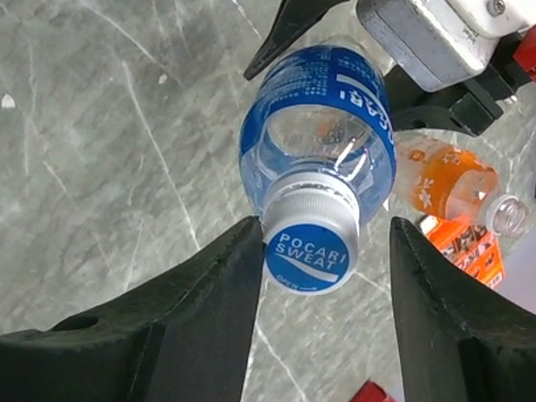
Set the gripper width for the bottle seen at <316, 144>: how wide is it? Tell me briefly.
It measures about 5.5 cm.
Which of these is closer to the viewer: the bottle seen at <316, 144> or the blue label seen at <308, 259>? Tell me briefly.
The blue label is closer.
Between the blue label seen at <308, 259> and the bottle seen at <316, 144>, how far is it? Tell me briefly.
Best guess: 4.4 cm.
